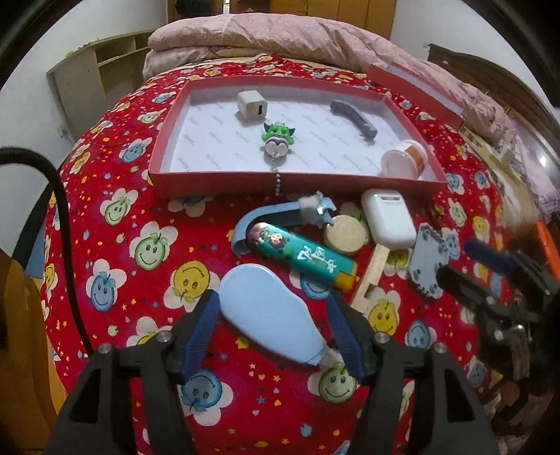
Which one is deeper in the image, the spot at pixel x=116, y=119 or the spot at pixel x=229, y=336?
The spot at pixel x=116, y=119
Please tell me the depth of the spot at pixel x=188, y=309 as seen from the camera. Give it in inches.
5.1 inches
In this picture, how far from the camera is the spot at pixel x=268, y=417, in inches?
3.9 inches
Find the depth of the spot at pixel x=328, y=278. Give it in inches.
5.4 inches
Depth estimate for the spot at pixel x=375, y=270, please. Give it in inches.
5.4 inches
